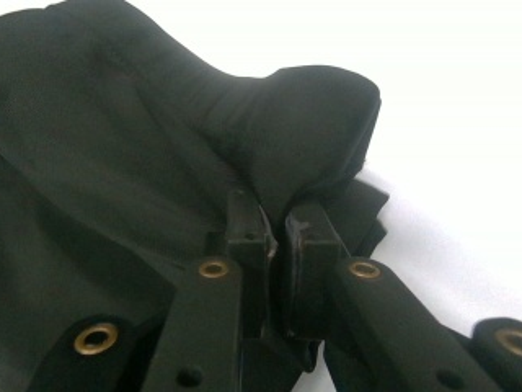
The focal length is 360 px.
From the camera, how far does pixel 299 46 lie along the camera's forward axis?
8.70 inches

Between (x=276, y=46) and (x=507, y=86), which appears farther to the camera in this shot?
(x=276, y=46)

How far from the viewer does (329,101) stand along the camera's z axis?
111 millimetres

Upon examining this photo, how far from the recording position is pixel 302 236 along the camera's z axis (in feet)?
0.258

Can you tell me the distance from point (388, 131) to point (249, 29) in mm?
117

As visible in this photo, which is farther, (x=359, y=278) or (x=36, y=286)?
(x=36, y=286)

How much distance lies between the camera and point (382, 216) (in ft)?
0.535

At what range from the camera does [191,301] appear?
0.062 meters

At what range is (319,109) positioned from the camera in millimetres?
111

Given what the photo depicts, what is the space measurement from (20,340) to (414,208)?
17.5cm

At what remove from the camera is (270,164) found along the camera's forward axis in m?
0.110

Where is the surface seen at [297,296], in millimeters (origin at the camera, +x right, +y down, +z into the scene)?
(8, 22, 80)

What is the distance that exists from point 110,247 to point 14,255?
0.162 ft

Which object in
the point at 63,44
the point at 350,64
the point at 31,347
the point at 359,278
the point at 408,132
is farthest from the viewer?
the point at 350,64

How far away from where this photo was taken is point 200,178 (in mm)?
137

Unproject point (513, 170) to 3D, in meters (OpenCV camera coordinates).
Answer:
(0.113, -0.011, 0.168)
